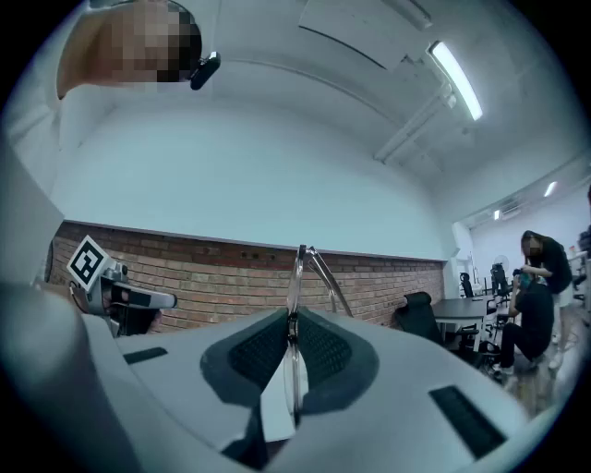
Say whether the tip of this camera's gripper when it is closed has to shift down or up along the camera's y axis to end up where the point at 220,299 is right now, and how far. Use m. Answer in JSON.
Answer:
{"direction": "down", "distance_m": 0.314}

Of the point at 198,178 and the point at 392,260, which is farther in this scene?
the point at 392,260

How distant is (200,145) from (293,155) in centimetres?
74.6

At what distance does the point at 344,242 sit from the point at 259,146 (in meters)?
1.02

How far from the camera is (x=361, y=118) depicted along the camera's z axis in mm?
1392

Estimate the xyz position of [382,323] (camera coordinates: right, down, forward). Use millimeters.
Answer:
(831, 800, 1075)

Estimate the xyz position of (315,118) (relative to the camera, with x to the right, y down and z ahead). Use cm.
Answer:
(25.6, -152.2, 142.7)

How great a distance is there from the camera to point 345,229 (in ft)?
3.44

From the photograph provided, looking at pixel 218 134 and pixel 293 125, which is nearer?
pixel 218 134

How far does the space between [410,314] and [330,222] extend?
123.4cm

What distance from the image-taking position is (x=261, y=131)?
3.450 feet

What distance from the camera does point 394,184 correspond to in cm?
161.0

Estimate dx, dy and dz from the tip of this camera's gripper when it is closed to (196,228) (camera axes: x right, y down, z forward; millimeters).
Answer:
(-547, -113, 581)

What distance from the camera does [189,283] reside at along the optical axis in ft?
2.35

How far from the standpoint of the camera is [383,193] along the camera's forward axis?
4.656 ft

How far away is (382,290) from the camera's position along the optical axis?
46.58 inches

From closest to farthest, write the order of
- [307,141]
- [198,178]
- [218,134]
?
[198,178]
[218,134]
[307,141]

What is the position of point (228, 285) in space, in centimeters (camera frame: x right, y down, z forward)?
(-41.1, 28.3, 79.5)

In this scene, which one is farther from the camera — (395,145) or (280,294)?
(395,145)

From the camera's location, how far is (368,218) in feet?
3.89

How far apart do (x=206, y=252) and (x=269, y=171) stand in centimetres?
71.2

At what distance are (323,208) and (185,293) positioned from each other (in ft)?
3.62

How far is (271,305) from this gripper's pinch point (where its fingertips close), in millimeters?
837

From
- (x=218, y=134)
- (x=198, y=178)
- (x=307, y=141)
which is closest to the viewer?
(x=198, y=178)

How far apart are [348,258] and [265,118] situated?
1559 millimetres

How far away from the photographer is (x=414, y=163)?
1927mm

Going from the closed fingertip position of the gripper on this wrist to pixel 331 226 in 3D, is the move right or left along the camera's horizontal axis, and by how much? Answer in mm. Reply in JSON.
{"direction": "right", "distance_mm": 272}
